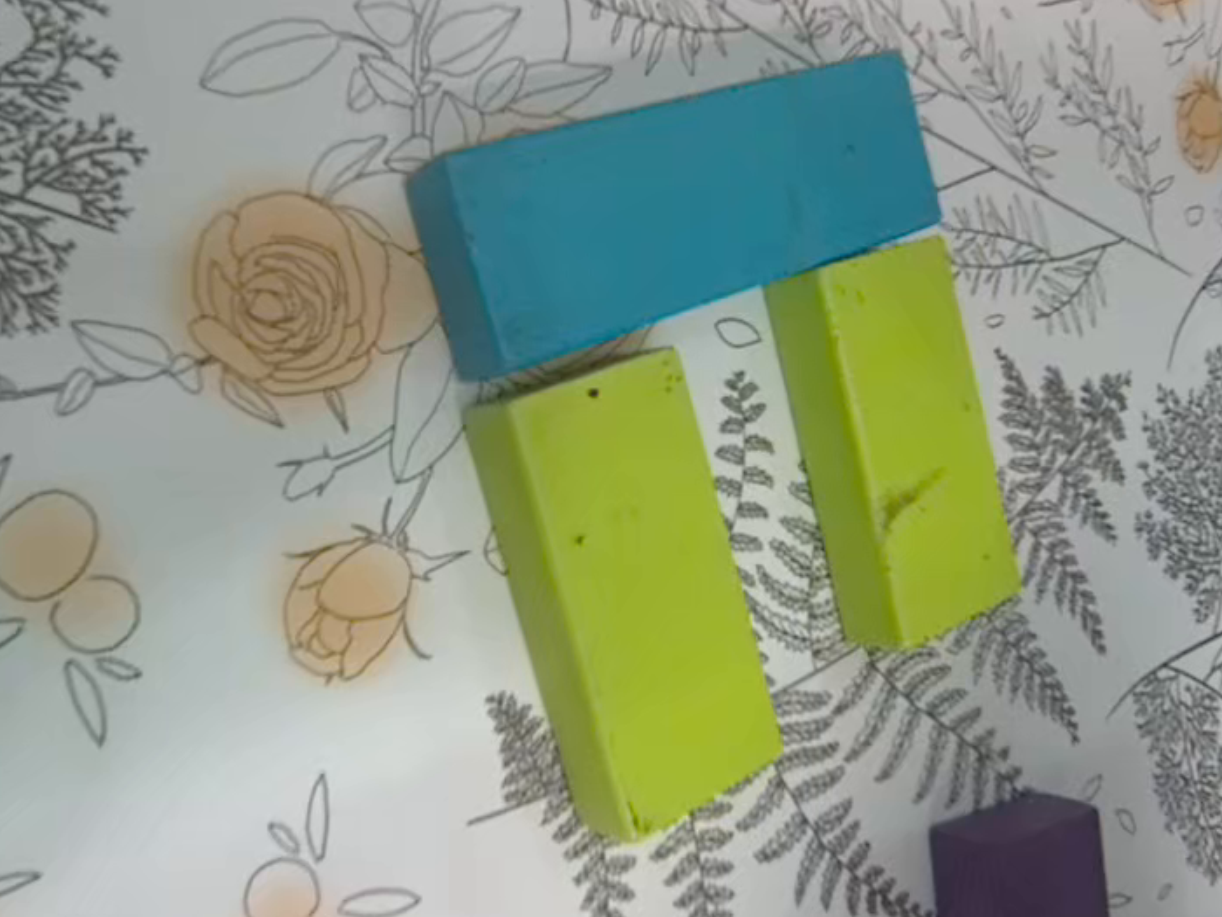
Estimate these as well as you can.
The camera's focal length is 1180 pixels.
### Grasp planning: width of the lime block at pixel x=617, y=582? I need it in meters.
It measures about 0.033 meters.

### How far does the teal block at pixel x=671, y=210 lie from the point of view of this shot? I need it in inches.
6.8 inches, roughly.

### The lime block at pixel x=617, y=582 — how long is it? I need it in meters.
My estimate is 0.060 meters.

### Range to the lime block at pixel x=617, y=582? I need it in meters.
Depth: 0.163 meters.

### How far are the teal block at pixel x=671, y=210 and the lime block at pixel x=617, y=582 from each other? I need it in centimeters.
Close to 5.1 centimeters.

